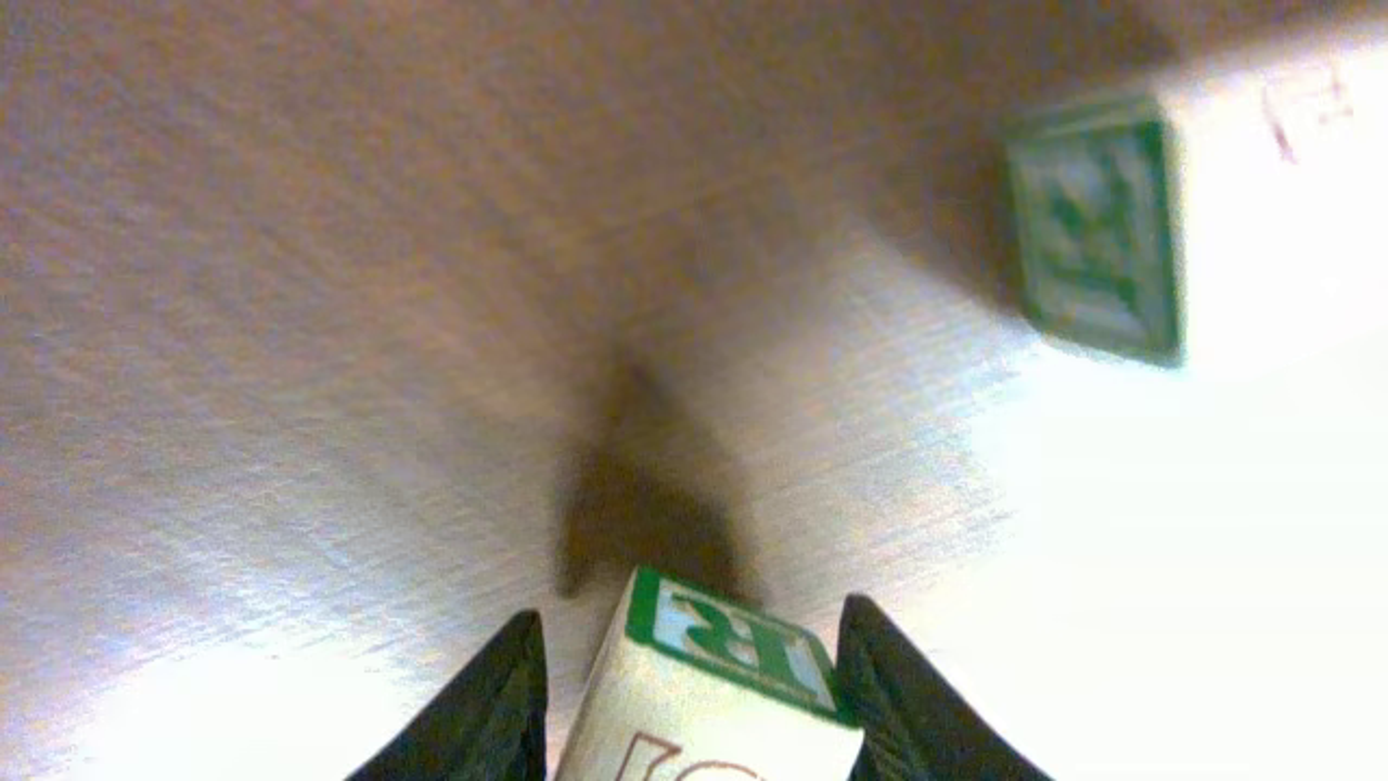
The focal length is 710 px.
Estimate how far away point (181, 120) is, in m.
0.084
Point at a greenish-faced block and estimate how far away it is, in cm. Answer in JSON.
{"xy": [1091, 152], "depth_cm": 7.9}
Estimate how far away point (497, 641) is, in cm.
8.1
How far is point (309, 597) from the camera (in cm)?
10.1
